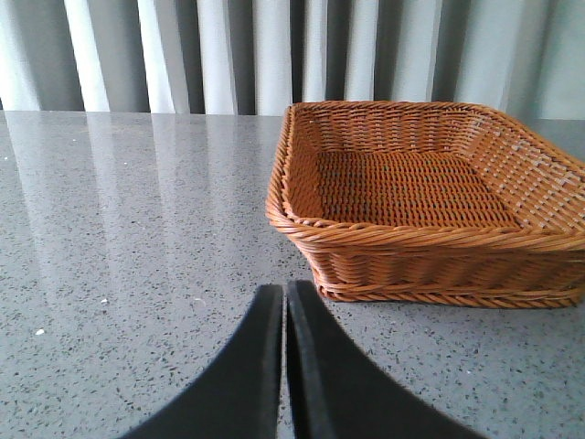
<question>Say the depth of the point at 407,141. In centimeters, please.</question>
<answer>54.0 cm.</answer>
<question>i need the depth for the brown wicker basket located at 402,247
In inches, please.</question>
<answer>10.0 in.</answer>
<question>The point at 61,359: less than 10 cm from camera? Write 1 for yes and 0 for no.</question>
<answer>0</answer>
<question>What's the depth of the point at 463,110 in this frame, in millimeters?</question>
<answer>530 mm.</answer>
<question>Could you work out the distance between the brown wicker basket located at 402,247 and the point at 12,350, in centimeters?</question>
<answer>23.2 cm.</answer>
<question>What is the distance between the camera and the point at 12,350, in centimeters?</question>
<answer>26.3 cm.</answer>
